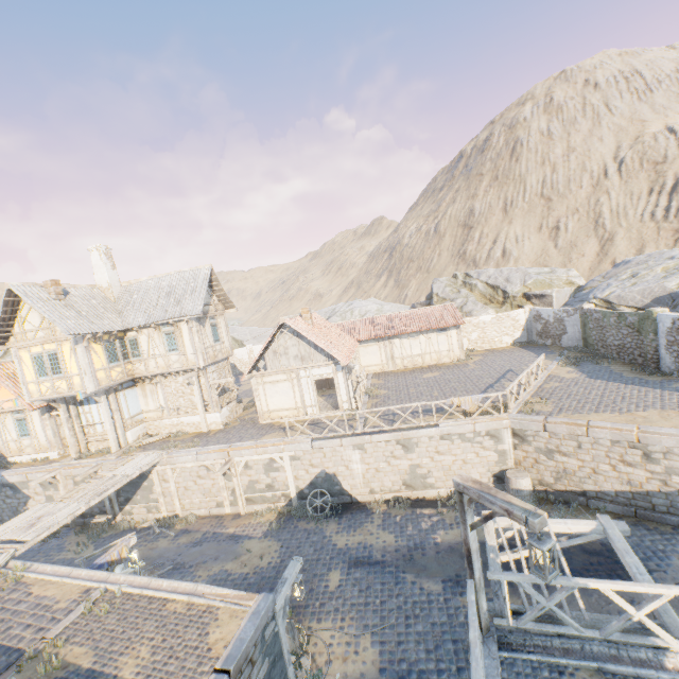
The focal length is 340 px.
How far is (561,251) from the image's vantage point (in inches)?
1853

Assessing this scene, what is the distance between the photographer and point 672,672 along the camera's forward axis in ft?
16.6

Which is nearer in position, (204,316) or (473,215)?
(204,316)

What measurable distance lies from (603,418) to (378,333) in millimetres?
16273

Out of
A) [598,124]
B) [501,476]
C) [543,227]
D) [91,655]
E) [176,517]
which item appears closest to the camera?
[91,655]

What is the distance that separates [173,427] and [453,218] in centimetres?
6657

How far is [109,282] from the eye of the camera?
69.8ft

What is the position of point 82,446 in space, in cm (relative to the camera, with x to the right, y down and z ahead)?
(-1530, 634, 2019)

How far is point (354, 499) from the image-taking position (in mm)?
16328

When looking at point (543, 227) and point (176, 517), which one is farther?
point (543, 227)

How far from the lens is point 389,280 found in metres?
74.6

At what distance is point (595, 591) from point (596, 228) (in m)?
50.3

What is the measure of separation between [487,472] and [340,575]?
25.6 ft

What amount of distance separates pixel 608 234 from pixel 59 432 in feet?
197

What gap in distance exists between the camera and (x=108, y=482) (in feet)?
49.5

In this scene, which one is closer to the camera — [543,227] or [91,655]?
[91,655]

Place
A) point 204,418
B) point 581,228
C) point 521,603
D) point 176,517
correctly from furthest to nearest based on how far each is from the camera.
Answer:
point 581,228 → point 204,418 → point 176,517 → point 521,603

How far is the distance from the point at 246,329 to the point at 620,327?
40.0m

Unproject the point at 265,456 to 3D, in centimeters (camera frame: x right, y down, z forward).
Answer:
(-362, 575, 1666)

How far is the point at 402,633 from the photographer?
973 cm

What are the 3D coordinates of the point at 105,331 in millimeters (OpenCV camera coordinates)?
(-12748, -434, 18500)

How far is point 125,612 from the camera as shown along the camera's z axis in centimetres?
809

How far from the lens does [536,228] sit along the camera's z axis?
5316 cm
